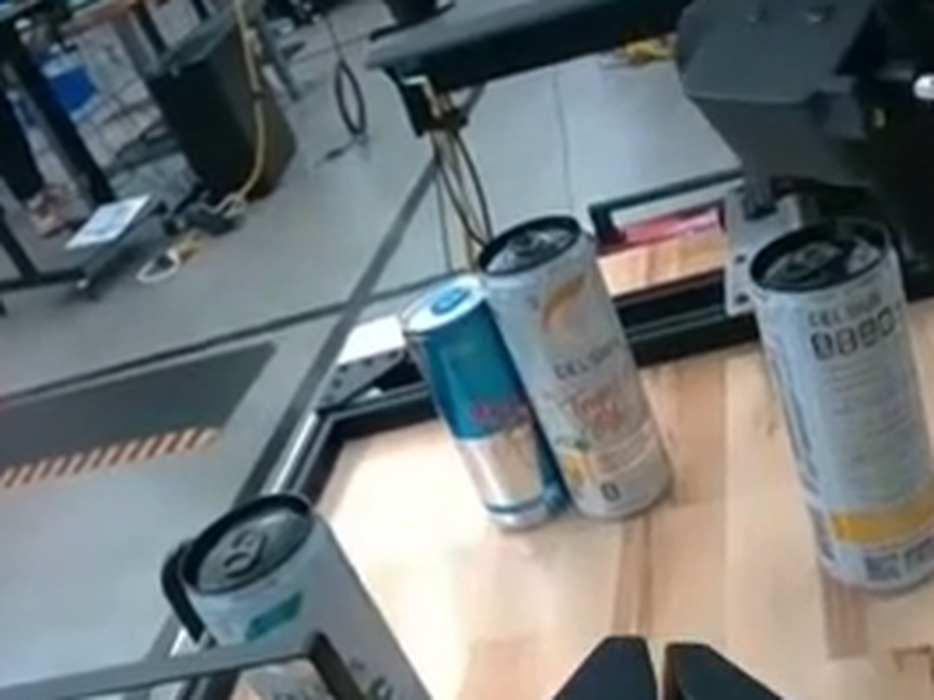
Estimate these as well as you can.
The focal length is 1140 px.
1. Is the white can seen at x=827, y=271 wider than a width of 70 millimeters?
no
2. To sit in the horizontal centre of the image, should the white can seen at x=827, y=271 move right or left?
left
